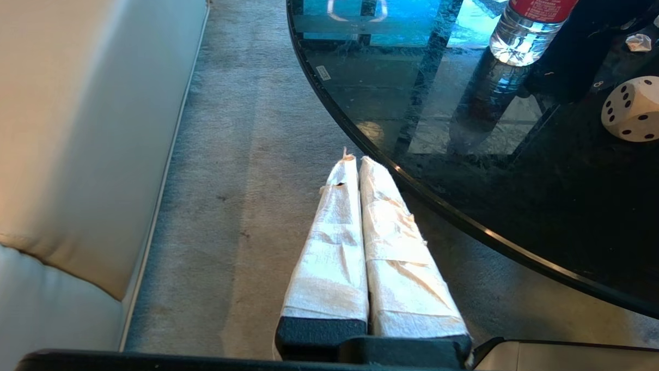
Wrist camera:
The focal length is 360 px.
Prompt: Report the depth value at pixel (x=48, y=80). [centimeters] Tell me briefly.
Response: The camera is 40.0 cm from pixel (x=48, y=80).

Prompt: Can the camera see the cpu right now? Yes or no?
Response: No

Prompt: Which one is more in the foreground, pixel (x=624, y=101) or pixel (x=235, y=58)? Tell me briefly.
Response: It looks like pixel (x=624, y=101) is nearer.

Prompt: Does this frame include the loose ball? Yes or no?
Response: No

